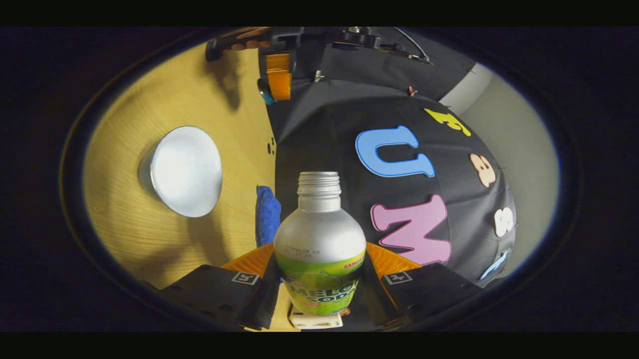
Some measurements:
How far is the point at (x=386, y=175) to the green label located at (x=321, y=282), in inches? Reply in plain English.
The real-world distance between the point at (x=386, y=175) and the green label located at (x=321, y=282) is approximately 19.1 in.
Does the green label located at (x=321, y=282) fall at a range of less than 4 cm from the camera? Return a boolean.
False
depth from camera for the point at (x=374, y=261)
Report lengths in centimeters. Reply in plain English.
The point at (x=374, y=261) appears at a camera distance of 9.6 cm.
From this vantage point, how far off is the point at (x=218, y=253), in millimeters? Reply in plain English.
The point at (x=218, y=253) lies at roughly 144 mm from the camera.
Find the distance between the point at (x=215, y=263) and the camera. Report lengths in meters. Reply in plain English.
The camera sees the point at (x=215, y=263) at a depth of 0.128 m.
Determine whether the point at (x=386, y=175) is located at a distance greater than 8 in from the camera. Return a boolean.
True
